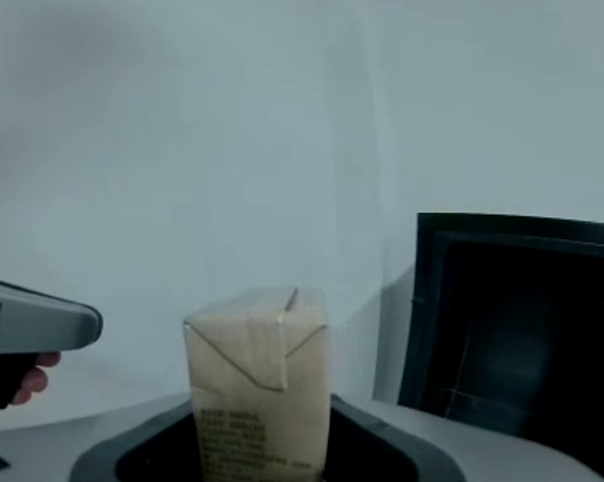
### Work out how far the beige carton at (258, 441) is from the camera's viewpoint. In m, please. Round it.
About 0.05 m.

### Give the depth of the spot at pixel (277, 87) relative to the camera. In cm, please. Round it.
About 58 cm.

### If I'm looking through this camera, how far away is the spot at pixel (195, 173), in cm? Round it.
About 44 cm.

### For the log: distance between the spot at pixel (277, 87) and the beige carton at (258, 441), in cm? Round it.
About 69 cm.

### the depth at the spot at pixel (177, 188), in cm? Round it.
About 42 cm.

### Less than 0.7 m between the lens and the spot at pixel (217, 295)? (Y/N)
Y.

